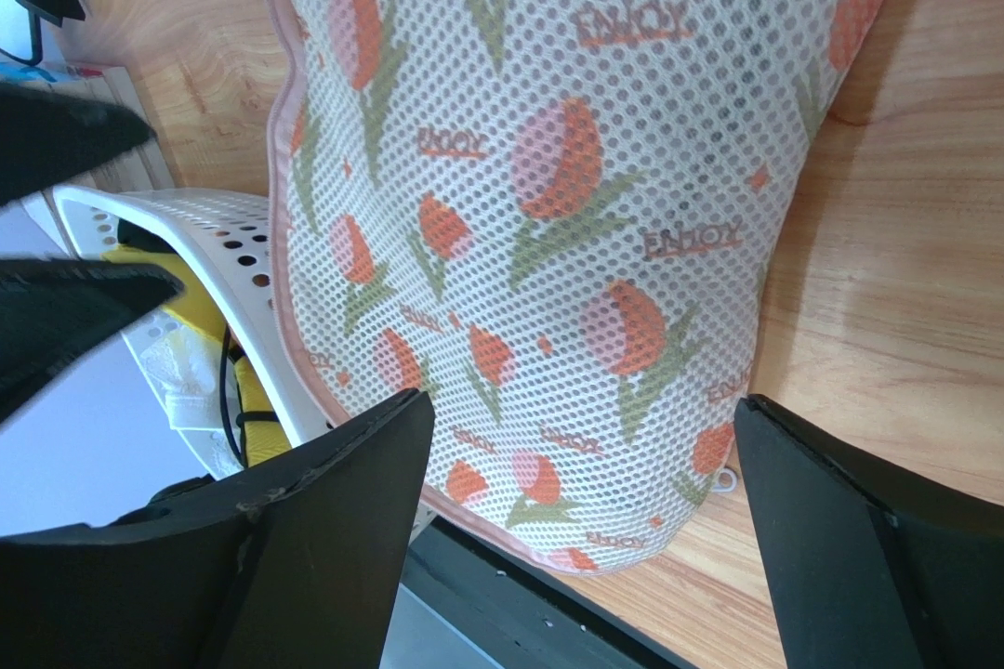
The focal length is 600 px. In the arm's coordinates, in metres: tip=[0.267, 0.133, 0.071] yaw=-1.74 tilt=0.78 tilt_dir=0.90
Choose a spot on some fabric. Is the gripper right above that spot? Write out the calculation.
Fabric: at (538, 151)
Spot straight below the gripper: (616, 376)
Gap right in the picture: about -0.018 m
Gap up in the picture: about 0.058 m
Picture right, in the arm's axes = (cos(yaw), sin(yaw)) = (cos(-1.74), sin(-1.74)) = (-0.168, -0.986)
Picture up, in the arm's axes = (-sin(yaw), cos(yaw)) = (0.986, -0.168)
Move = gap right * picture right + gap up * picture up = -0.018 * (-0.168, -0.986) + 0.058 * (0.986, -0.168) = (0.060, 0.008) m
New position = tip + move = (0.267, 0.133) + (0.060, 0.008) = (0.327, 0.141) m
Length of the move = sqrt(0.060^2 + 0.008^2) = 0.061 m
Lined up (within 0.02 m)? 0.061 >= 0.02, so no
